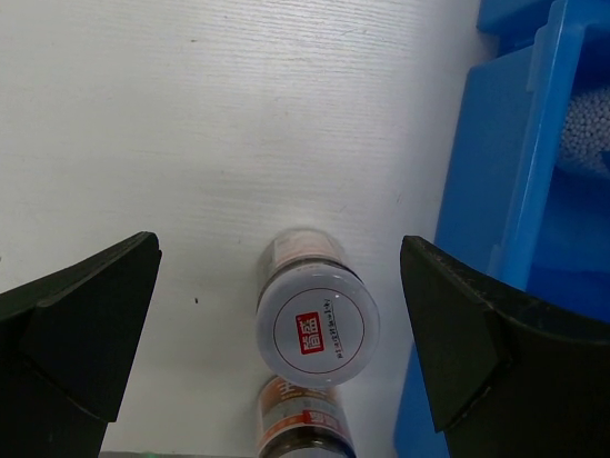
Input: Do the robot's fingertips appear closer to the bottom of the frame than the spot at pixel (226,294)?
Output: Nope
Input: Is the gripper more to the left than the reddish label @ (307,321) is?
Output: Yep
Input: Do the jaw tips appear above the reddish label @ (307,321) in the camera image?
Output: Yep
